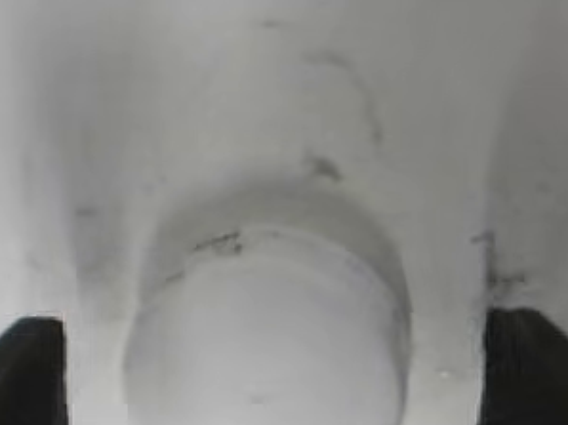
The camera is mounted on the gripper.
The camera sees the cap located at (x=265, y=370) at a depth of 13 cm.
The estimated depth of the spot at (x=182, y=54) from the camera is 11 cm.
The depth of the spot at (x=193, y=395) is 13 cm.
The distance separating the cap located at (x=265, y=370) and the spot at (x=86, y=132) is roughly 4 cm.
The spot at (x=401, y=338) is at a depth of 12 cm.
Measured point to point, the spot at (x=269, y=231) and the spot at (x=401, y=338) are 2 cm apart.
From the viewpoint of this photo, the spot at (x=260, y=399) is 13 cm away.
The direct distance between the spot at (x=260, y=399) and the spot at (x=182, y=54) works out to 5 cm.
